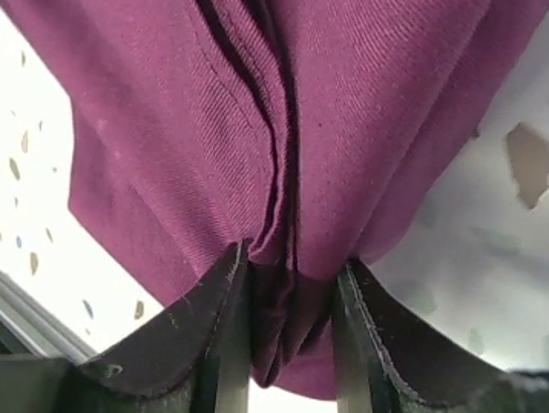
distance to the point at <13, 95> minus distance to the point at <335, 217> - 26.2 cm
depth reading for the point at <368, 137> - 11.7 cm
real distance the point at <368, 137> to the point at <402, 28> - 2.2 cm
